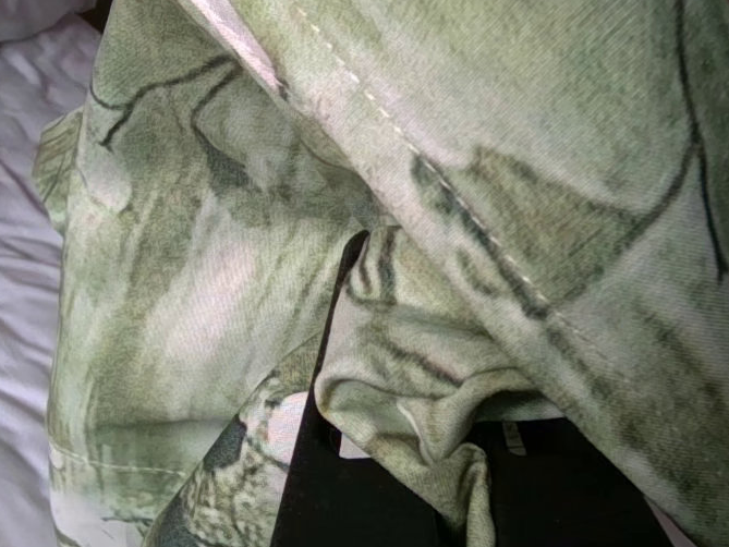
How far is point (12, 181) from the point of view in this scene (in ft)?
2.42

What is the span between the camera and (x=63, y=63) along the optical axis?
3.232 feet

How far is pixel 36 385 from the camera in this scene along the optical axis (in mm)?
548

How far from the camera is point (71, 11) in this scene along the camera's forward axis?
108.4cm

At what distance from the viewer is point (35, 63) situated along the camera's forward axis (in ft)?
3.13

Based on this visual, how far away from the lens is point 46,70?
0.95 metres

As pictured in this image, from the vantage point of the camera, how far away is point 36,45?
1.00m
